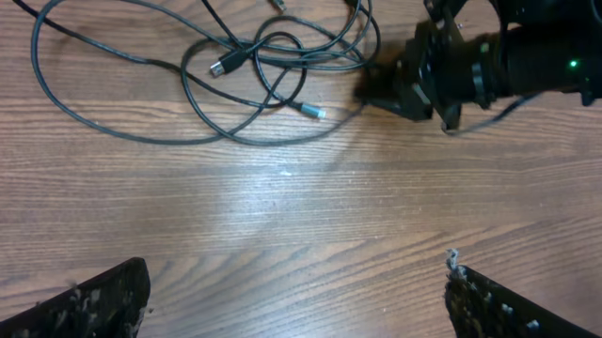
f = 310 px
Q: Seen from my wrist camera, is the small plug at 232,59 above or below my line, and how far? Reply in plain English.
A: Move 33 millimeters up.
Q: Which way must you shift to be aligned with the small plug at 232,59: left or right? Reply in plain English.
A: Easy: left.
Q: Need depth of the small plug at 232,59 from the camera. Reply in plain English.
A: Looks like 334 millimeters.
